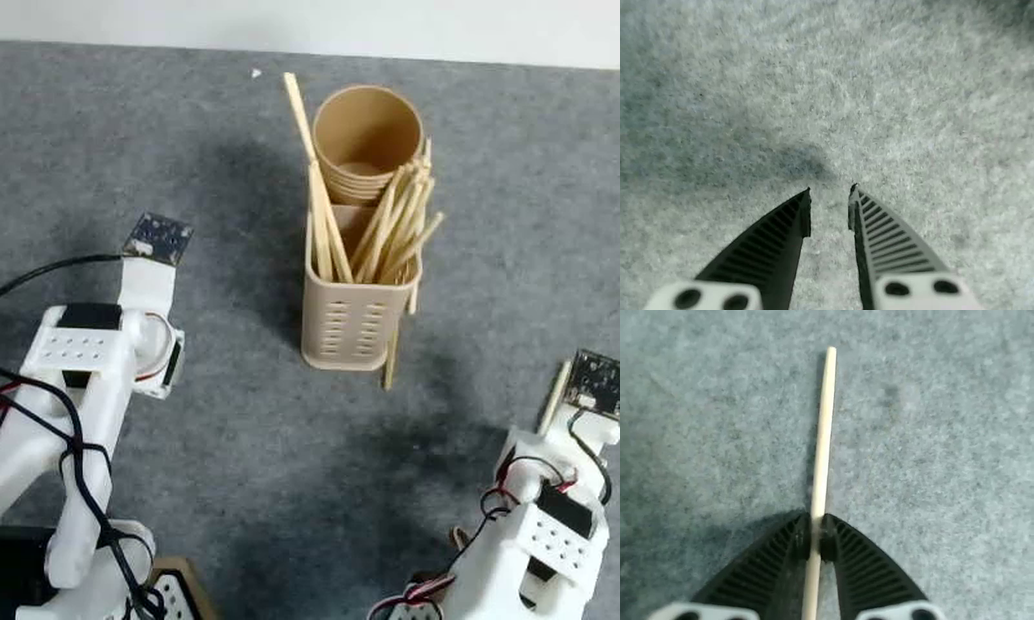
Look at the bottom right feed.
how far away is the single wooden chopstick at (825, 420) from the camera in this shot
The picture puts the single wooden chopstick at (825, 420) at a depth of 12.4 cm.
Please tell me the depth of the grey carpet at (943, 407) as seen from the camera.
In this image, the depth of the grey carpet at (943, 407) is roughly 13.5 cm.
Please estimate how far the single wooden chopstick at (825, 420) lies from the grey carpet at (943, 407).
The Euclidean distance from the single wooden chopstick at (825, 420) to the grey carpet at (943, 407) measures 5.6 cm.
